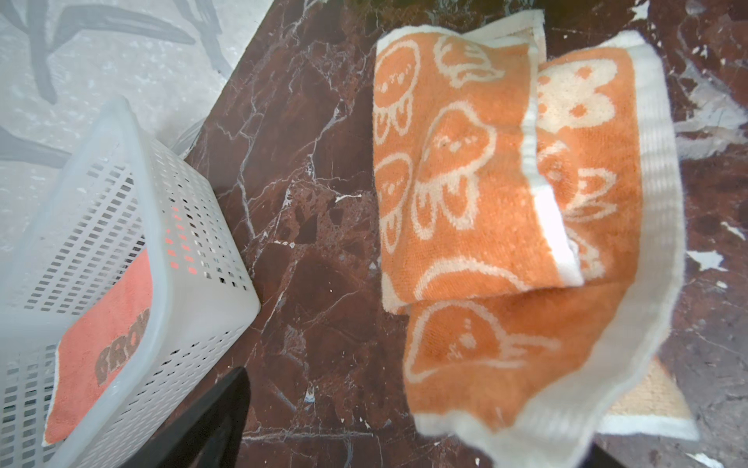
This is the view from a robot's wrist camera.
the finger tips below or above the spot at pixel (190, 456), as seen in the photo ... Above.
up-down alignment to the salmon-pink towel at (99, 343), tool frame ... 0.17 m down.
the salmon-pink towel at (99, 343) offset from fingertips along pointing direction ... 0.17 m.
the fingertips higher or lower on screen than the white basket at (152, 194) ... Lower.
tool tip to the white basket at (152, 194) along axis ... 0.11 m.
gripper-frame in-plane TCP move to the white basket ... 0.15 m left; 0.03 m up.
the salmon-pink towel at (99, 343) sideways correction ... 0.33 m left.
